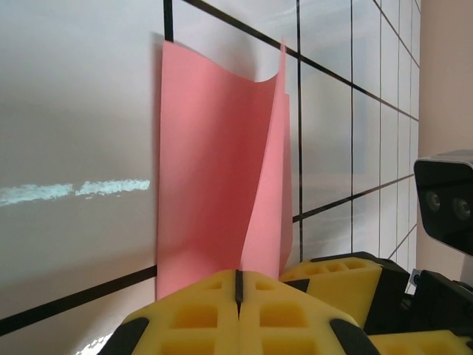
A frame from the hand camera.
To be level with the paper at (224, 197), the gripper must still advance 4.4 cm.
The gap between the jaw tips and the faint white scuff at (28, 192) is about 6.5 cm.
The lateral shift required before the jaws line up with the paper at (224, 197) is 0.6 cm to the left.
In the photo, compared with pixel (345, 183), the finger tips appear lower.
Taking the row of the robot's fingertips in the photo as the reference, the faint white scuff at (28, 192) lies above it.
